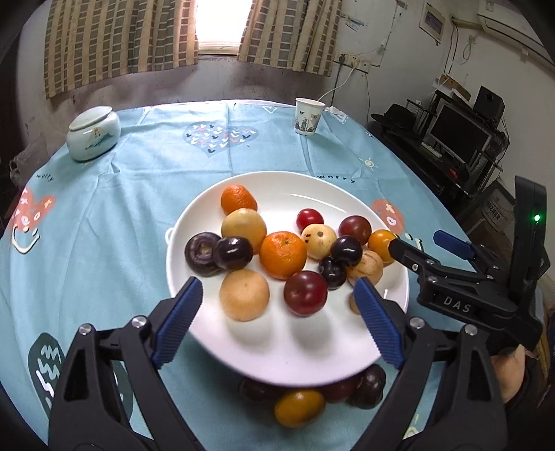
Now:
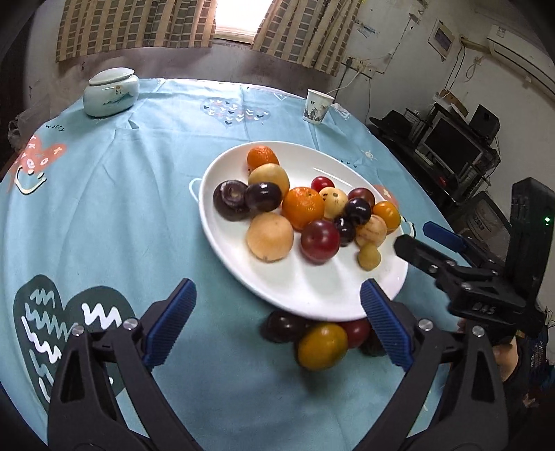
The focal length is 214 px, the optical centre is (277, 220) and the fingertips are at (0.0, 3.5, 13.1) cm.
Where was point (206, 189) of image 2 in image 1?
[174, 248]
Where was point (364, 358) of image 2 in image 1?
[351, 410]
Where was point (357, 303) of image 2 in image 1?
[346, 356]
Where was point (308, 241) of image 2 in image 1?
[289, 295]
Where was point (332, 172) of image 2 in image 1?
[323, 198]
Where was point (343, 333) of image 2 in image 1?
[319, 397]
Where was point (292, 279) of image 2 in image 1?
[272, 337]
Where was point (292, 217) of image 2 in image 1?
[269, 268]
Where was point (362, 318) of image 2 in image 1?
[346, 377]
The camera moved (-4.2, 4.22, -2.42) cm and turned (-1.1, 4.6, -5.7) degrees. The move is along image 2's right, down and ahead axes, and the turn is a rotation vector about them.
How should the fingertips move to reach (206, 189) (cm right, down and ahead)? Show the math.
In image 1: (174, 248)
Lens distortion: too large to triangulate
Depth by eye: about 19.8 cm
Right of the camera: about -6.9 cm
Down from the camera: about -3.0 cm
From the fingertips = (right, down, depth) - fingertips = (-6.9, -3.0, 19.8) - (0.0, 3.5, 13.1) = (-6.9, -6.5, 6.7) cm
Between the fingers? no
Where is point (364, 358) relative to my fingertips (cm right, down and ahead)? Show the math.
In image 1: (351, 410)
Lens distortion: significant, but it mostly cancels in the depth
With the camera's turn undone = (351, 410) rotated by (1.1, -4.6, 5.7) degrees = (313, 404)
Parallax in x = 313 - 364 = -51 px
Pixels from centre = 313 - 277 = 36 px
Depth = (focal length * move right - pixels from centre * move ahead) / parallax = (214 * (-4.2) - 36 * (-2.42)) / (-51) = (-898.8 - (-87.12)) / (-51) = -811.68 / (-51) = 15.9 cm
Right of the camera: about 8.3 cm
Down from the camera: about 13.1 cm
From the fingertips = (right, down, depth) - fingertips = (8.3, 13.1, 15.9) - (0.0, 3.5, 13.1) = (8.3, 9.6, 2.8) cm
Between the fingers? no
